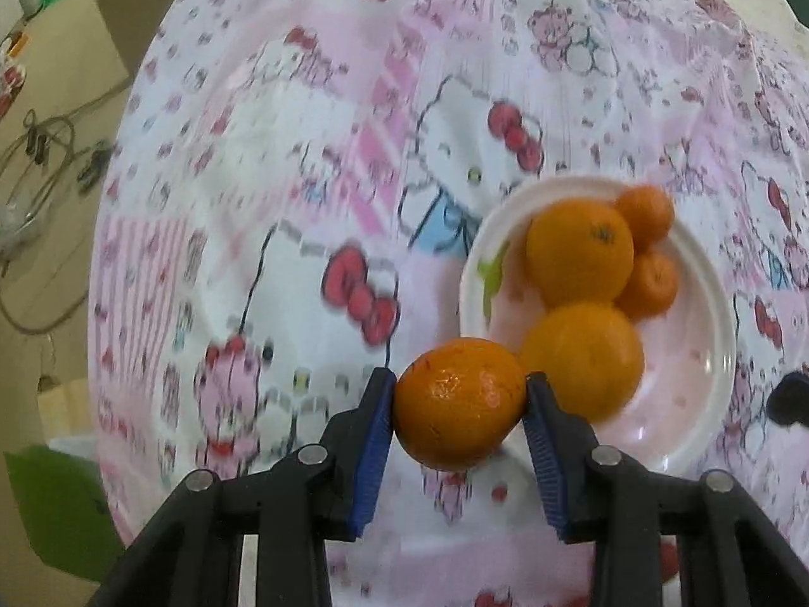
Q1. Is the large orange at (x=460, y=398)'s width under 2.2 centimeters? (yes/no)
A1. No.

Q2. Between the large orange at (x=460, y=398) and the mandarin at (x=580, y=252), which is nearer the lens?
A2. The large orange.

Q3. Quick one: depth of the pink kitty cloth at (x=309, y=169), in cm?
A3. 18.0 centimeters.

